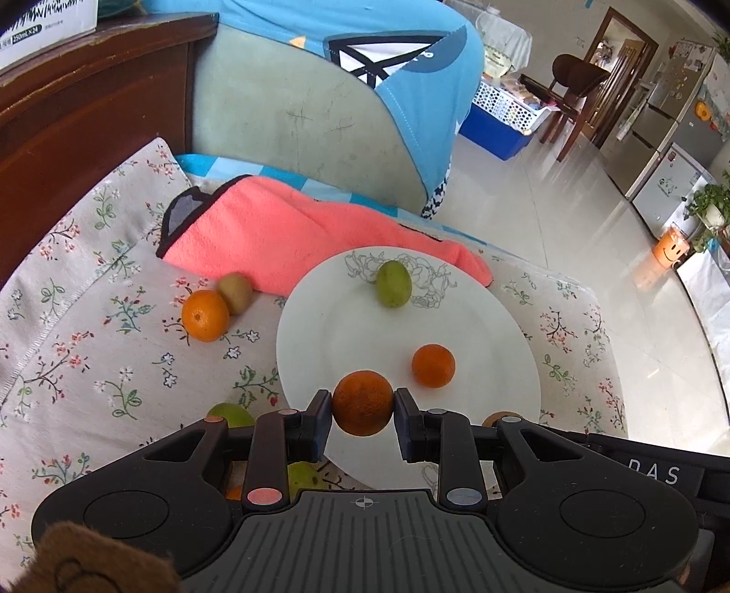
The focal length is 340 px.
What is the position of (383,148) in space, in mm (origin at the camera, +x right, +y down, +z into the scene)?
(19, -179, 335)

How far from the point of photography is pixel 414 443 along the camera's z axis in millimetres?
100

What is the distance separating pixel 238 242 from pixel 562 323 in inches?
13.15

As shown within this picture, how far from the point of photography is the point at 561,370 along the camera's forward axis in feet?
0.950

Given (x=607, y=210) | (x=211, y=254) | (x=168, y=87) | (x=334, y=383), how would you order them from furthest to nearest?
(x=607, y=210) → (x=168, y=87) → (x=211, y=254) → (x=334, y=383)

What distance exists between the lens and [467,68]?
10.05 inches

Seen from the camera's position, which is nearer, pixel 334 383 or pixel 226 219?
pixel 334 383

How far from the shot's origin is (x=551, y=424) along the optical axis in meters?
0.246

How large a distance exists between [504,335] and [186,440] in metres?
0.259

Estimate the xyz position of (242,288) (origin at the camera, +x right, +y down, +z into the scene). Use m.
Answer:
(-0.085, -0.018, 0.225)

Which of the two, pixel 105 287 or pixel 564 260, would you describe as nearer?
pixel 105 287

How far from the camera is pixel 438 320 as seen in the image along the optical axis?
274 millimetres

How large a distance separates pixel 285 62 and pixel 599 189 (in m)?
2.639

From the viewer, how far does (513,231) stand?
3.583 feet

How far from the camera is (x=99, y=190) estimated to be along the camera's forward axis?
21.8 centimetres

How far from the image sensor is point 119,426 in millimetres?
160

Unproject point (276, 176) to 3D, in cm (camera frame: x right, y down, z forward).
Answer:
(-10.3, -16.1, 36.1)

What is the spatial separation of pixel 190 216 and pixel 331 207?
12.6 cm

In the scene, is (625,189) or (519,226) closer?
(519,226)

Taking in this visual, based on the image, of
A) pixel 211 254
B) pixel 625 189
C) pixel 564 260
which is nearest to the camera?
pixel 211 254

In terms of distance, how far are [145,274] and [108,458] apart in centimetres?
14.8

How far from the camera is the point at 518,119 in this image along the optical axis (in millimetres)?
1319

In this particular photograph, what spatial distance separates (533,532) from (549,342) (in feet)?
1.000
